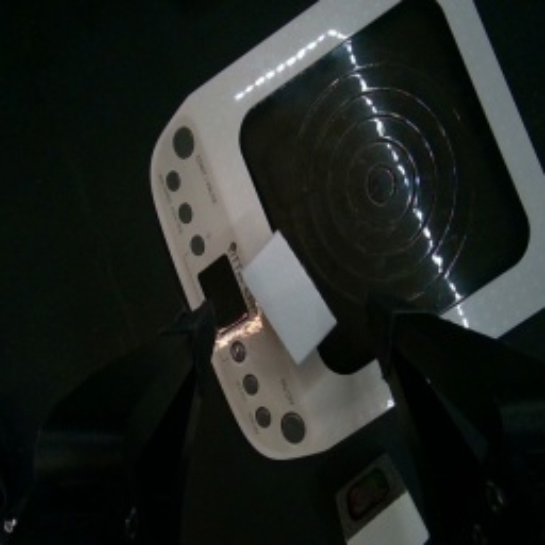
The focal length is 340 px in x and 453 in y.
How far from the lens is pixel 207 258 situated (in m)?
0.18

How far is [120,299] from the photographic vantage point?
0.19 metres

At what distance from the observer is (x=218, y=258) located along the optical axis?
0.582 feet

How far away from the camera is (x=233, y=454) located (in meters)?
0.19

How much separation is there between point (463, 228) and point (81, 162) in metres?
0.21

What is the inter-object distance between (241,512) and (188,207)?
0.13 m

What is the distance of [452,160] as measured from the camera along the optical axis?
0.570ft

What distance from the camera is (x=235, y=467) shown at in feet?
0.61

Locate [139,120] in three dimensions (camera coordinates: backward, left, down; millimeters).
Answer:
(-190, 77, -64)

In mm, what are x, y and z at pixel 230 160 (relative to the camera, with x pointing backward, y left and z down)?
(-177, 23, -44)

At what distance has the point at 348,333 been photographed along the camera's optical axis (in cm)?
17.4

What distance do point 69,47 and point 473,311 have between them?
250mm

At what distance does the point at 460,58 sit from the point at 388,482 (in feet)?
0.56

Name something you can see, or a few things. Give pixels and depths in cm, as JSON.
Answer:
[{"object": "stove", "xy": [362, 192], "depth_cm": 17.6}]

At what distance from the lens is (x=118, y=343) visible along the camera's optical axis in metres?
0.19
